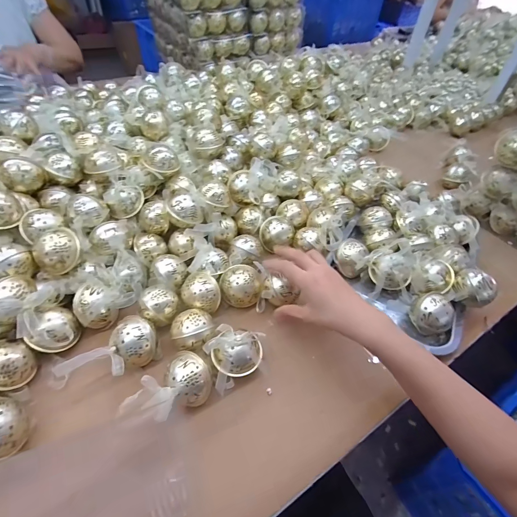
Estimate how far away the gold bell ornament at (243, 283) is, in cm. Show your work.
Edge pixels: (240, 264), (240, 308)
True span ≈ 6.3 cm
Apparent span = 308 − 264 = 44 px
Focal length ≈ 310 px
Depth = focal length × true span / apparent span = 310 × 6.3 / 44 = 44.4 cm
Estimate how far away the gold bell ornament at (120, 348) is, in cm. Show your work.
Edge pixels: (56, 388), (152, 323)
True span ≈ 13.3 cm
Apparent span = √((152 − 56)² + (388 − 323)²) = 116 px
Depth = focal length × true span / apparent span = 310 × 13.3 / 116 = 35.5 cm
